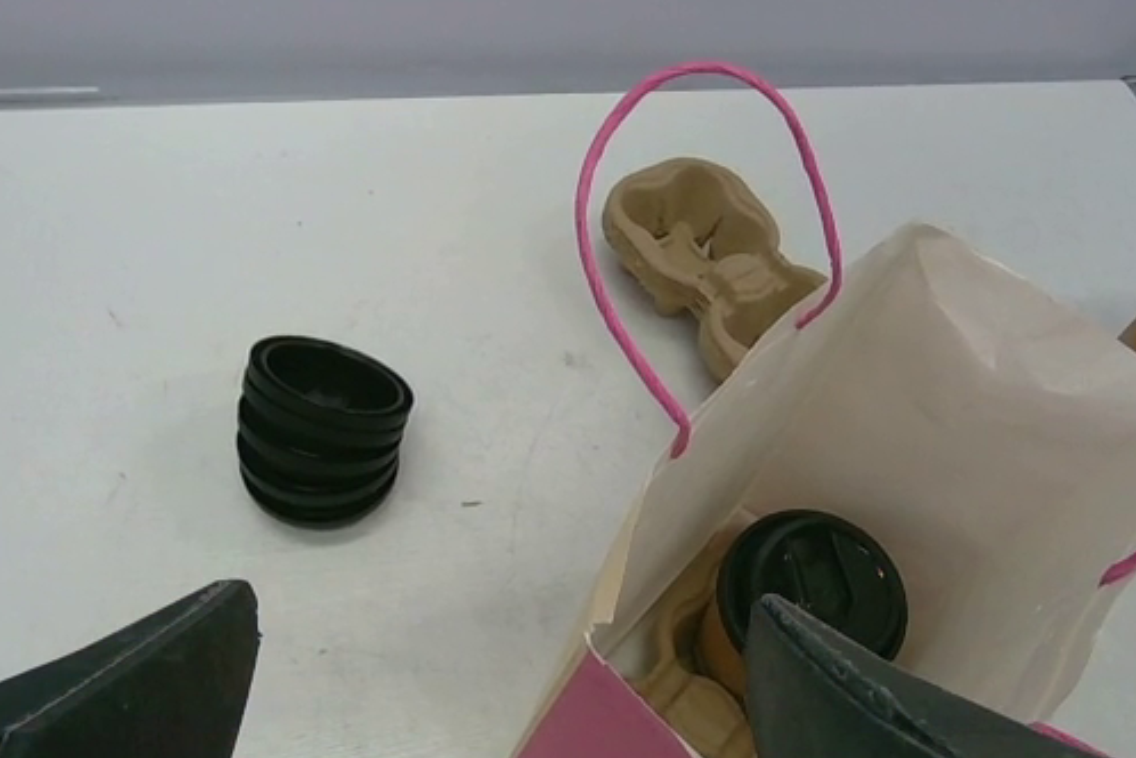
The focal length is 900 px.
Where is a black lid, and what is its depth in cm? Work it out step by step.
Position in the image: (808, 558)
Edge pixels: (720, 576), (902, 587)
Apparent size = √((902 − 720)² + (587 − 576)²) = 182 px
Real size ≈ 8.3 cm
Depth = focal length × real size / apparent size = 900 × 8.3 / 182 = 41.0 cm
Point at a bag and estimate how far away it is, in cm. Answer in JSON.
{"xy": [938, 405], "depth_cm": 35.5}
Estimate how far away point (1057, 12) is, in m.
0.786
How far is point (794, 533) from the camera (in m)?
0.414
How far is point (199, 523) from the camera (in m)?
0.509
